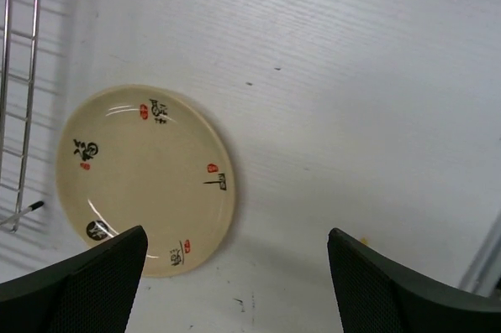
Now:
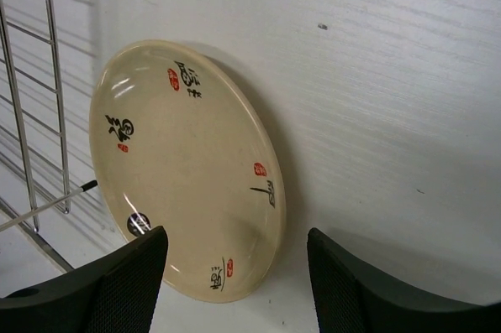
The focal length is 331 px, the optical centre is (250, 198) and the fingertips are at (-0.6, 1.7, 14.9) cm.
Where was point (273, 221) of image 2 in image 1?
[224, 202]
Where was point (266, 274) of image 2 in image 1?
[219, 245]
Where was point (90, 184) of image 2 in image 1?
[36, 205]
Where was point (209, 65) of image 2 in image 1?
[180, 101]
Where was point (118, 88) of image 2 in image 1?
[90, 118]
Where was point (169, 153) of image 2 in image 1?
[132, 166]
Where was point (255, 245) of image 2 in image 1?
[208, 225]
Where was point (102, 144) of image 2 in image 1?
[65, 164]
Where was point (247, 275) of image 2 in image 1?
[202, 249]
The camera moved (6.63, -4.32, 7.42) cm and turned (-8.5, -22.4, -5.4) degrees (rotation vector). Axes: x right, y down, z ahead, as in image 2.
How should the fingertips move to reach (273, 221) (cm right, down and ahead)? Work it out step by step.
Same point in image 1: (224, 202)
Lens distortion: small
Corrected for the turn = (224, 202) rotated by (8.5, 22.4, 5.4) degrees = (360, 155)
Shift in x = 360 − 273 = 87 px
Pixels from centre = 360 − 250 = 110 px
Depth = (focal length × move right − pixels from centre × move ahead) / shift = (331 × 6.63 − 110 × 7.42) / 87 = (2194.53 − 816.2) / 87 = 1378.33 / 87 = 15.8 cm
Right of the camera = (x − centre x) × depth / focal length = (273 − 250) × 15.8 / 331 = 1.1 cm
Down from the camera = (y − centre y) × depth / focal length = (221 − 198) × 15.8 / 331 = 1.1 cm
Offset = (right, down, depth) − fingertips = (1.1, 1.1, 15.8) − (-0.6, 1.7, 14.9) = (1.7, -0.6, 0.9) cm
If I closed now, would that point be between the fingertips? maybe
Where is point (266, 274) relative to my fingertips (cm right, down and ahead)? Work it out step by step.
Same point in image 1: (219, 245)
Lens distortion: small
Corrected for the turn = (219, 245) rotated by (8.5, 22.4, 5.4) degrees = (349, 199)
Shift in x = 349 − 266 = 83 px
Pixels from centre = 349 − 250 = 99 px
Depth = (focal length × move right − pixels from centre × move ahead) / shift = (331 × 6.63 − 99 × 7.42) / 83 = (2194.53 − 734.58) / 83 = 1459.95 / 83 = 17.6 cm
Right of the camera = (x − centre x) × depth / focal length = (266 − 250) × 17.6 / 331 = 0.9 cm
Down from the camera = (y − centre y) × depth / focal length = (274 − 198) × 17.6 / 331 = 4.0 cm
Offset = (right, down, depth) − fingertips = (0.9, 4.0, 17.6) − (-0.6, 1.7, 14.9) = (1.5, 2.3, 2.7) cm
If I closed now, would that point be between the fingertips? no
